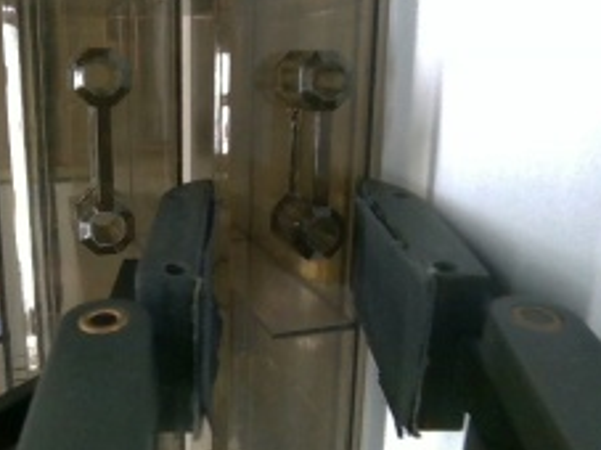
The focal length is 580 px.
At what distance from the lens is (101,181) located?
0.086 m

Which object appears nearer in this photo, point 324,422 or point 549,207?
point 549,207

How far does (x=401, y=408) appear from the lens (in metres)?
0.080

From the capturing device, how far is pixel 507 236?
0.288 feet

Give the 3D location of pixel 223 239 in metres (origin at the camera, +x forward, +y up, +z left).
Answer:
(0.095, -0.002, 0.013)

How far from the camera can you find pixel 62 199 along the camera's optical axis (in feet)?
0.285

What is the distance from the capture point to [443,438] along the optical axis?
9.1 cm

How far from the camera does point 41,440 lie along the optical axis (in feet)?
0.158

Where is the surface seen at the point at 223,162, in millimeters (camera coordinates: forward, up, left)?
(94, 10, 13)

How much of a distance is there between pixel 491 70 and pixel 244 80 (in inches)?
1.46

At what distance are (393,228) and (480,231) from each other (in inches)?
0.64

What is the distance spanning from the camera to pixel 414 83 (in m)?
0.103

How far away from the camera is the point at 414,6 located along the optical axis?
0.101 m

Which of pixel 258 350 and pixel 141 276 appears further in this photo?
pixel 258 350

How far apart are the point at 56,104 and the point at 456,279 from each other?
0.062 metres

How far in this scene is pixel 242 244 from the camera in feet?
0.317

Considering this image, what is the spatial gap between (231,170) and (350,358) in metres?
0.040

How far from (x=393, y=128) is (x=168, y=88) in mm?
37

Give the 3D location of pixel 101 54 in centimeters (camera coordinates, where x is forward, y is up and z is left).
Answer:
(8.1, 2.5, 2.9)

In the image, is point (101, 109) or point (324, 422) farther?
point (324, 422)

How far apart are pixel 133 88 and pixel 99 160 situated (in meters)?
0.012
